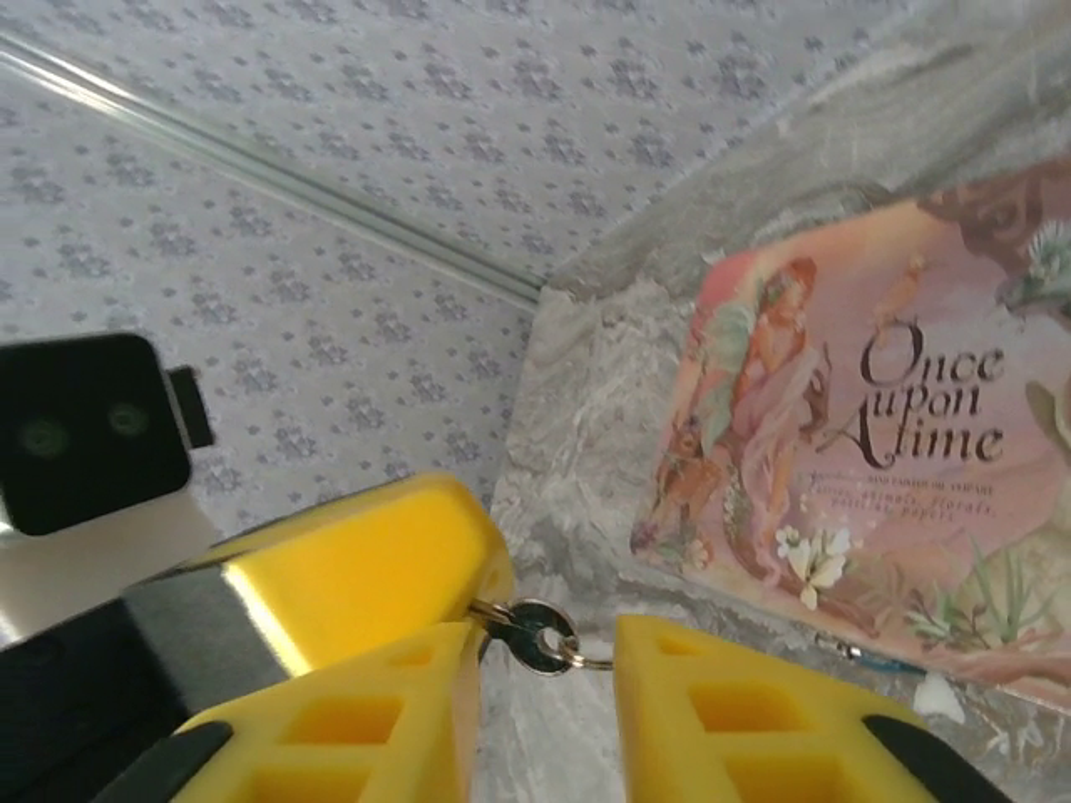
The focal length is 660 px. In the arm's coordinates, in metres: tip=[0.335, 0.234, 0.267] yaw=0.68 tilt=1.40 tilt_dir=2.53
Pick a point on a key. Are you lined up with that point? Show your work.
Key: pixel (539, 636)
Where the gripper would land, going straight down: right of the image
Gap right in the image ≈ -0.013 m
Gap up in the image ≈ 0.009 m
Image right, in the arm's axes = (cos(yaw), sin(yaw)) = (cos(0.68), sin(0.68)) = (0.778, 0.629)
Image up, in the arm's axes = (-sin(yaw), cos(yaw)) = (-0.629, 0.778)
Move = gap right * image right + gap up * image up = -0.013 * (0.778, 0.629) + 0.009 * (-0.629, 0.778) = (-0.016, -0.001) m
Goal = tip + move = (0.335, 0.234) + (-0.016, -0.001) = (0.319, 0.233) m
Length of the move = sqrt((-0.016)^2 + (-0.001)^2) = 0.016 m
Lined up (within 0.02 m)? 0.016 < 0.02, so yes
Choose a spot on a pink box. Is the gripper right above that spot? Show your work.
Pink box: pixel (871, 435)
Where the gripper would land, going straight down: right of the image
Gap right in the image ≈ -0.015 m
Gap up in the image ≈ 0.128 m
Image right, in the arm's axes = (cos(yaw), sin(yaw)) = (cos(0.68), sin(0.68)) = (0.778, 0.629)
Image up, in the arm's axes = (-sin(yaw), cos(yaw)) = (-0.629, 0.778)
Move = gap right * image right + gap up * image up = -0.015 * (0.778, 0.629) + 0.128 * (-0.629, 0.778) = (-0.092, 0.090) m
Goal = tip + move = (0.335, 0.234) + (-0.092, 0.090) = (0.243, 0.324) m
Length of the move = sqrt((-0.092)^2 + 0.090^2) = 0.129 m
Lined up (within 0.02 m)? 0.129 >= 0.02, so no
